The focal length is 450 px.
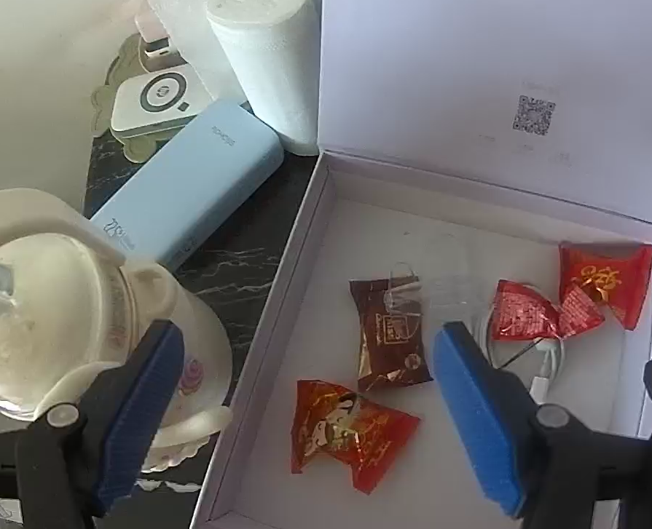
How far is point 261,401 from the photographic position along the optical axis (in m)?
0.241

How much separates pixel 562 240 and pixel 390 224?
0.111 meters

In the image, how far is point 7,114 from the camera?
43.4cm

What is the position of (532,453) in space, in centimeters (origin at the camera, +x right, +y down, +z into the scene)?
(3.8, 3.6, 7.1)

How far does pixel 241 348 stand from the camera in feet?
0.885

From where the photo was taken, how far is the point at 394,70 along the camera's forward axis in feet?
0.650

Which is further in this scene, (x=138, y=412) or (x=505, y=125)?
(x=505, y=125)

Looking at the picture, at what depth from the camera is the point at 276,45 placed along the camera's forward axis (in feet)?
0.662

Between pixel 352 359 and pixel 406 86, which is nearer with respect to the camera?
pixel 406 86

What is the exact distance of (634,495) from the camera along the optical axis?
0.060 metres

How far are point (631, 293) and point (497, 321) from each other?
0.086 metres

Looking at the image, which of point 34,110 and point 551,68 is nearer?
point 551,68

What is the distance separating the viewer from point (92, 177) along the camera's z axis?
328mm

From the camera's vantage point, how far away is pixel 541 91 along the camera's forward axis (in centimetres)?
18.0

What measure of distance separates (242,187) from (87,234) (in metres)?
0.160

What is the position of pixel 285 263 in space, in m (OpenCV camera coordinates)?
(-0.021, -0.001, 0.230)

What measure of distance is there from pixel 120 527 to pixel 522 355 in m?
0.275
